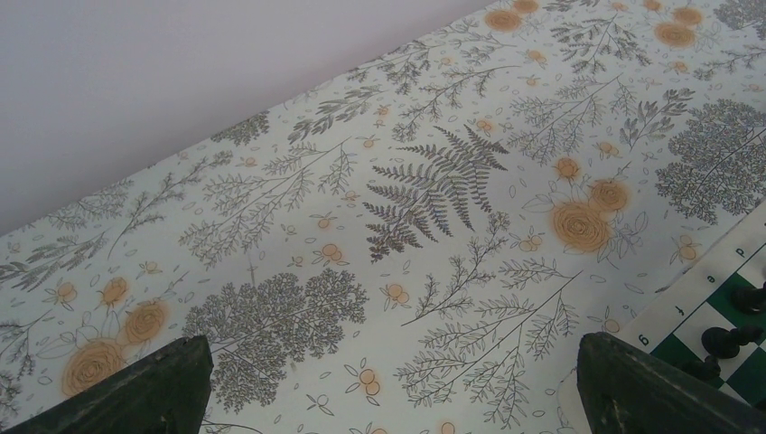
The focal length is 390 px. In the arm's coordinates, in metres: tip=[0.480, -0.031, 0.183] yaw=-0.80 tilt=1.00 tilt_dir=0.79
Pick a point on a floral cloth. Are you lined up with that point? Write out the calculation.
Floral cloth: pixel (440, 219)
Going straight down, the gripper lands at: (401, 419)
Gap right in the picture ≈ 0.035 m
Gap up in the picture ≈ 0.142 m
Picture right, in the arm's axes = (cos(yaw), sin(yaw)) = (cos(-0.80), sin(-0.80)) = (0.697, -0.717)
Picture up, in the arm's axes = (-sin(yaw), cos(yaw)) = (0.717, 0.697)
Move = gap right × picture right + gap up × picture up = 0.035 × (0.697, -0.717) + 0.142 × (0.717, 0.697) = (0.126, 0.074) m
Target = tip + move = (0.480, -0.031) + (0.126, 0.074) = (0.606, 0.043) m
Length of the move = √(0.126² + 0.074²) = 0.146 m
Lined up (within 0.02 m)? 0.146 ≥ 0.02, so no
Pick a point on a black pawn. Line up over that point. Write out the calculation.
Black pawn: pixel (722, 341)
Going straight down, the gripper lands at: (401, 419)
Gap right in the picture ≈ 0.203 m
Gap up in the picture ≈ 0.041 m
Picture right, in the arm's axes = (cos(yaw), sin(yaw)) = (cos(-0.80), sin(-0.80)) = (0.697, -0.717)
Picture up, in the arm's axes = (-sin(yaw), cos(yaw)) = (0.717, 0.697)
Move = gap right × picture right + gap up × picture up = 0.203 × (0.697, -0.717) + 0.041 × (0.717, 0.697) = (0.171, -0.117) m
Target = tip + move = (0.480, -0.031) + (0.171, -0.117) = (0.651, -0.148) m
Length of the move = √(0.171² + (-0.117)²) = 0.207 m
Lined up before the move (within 0.02 m)? 0.207 ≥ 0.02, so no
